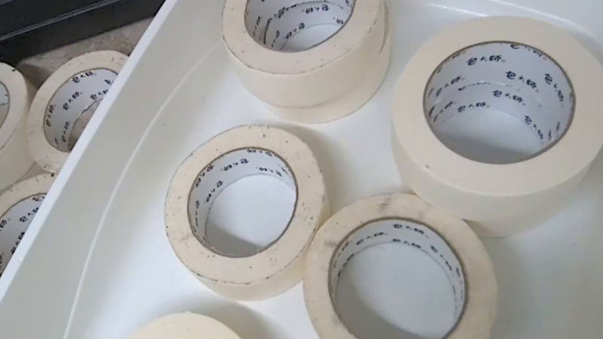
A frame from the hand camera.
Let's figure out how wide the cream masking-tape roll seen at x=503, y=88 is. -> 114 millimeters.
